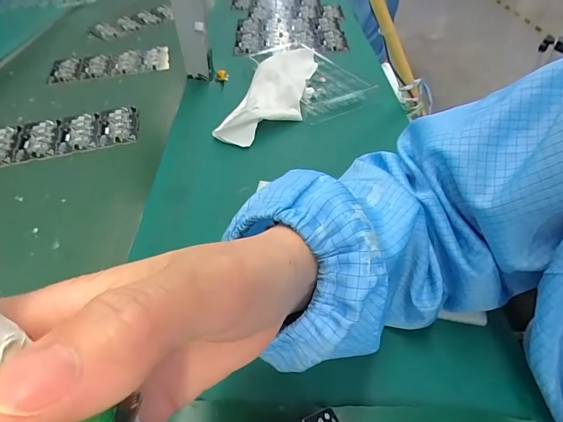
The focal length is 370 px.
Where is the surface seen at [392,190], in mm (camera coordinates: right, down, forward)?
(77, -15, 254)

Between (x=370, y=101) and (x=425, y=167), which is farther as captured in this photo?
(x=370, y=101)

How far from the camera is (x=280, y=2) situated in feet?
3.150

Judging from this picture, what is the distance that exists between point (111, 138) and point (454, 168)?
18.87 inches

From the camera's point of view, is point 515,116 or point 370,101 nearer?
point 515,116

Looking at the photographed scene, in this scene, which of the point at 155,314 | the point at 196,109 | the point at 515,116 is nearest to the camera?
the point at 155,314

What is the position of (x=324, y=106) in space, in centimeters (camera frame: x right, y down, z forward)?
(6.5, -15.7, 54.9)

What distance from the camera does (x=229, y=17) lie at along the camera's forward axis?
0.922 m

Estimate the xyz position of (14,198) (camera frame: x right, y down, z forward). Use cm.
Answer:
(-33.1, -1.5, 44.8)

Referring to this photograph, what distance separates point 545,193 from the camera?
0.205 meters

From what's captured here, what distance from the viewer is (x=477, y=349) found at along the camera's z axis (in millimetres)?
296

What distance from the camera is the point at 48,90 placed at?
2.166 feet

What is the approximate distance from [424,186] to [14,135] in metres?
0.585

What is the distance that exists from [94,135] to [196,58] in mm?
207

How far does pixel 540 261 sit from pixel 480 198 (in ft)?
0.189

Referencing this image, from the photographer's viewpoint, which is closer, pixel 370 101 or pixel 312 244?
pixel 312 244

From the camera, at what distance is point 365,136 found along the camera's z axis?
55.0cm

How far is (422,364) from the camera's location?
29.0cm

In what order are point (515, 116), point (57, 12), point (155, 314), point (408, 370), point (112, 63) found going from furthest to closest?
1. point (57, 12)
2. point (112, 63)
3. point (408, 370)
4. point (515, 116)
5. point (155, 314)

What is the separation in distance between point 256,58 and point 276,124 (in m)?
0.211

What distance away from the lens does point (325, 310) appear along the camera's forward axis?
0.165 metres

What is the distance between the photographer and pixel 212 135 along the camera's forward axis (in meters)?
0.506

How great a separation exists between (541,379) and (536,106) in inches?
6.93
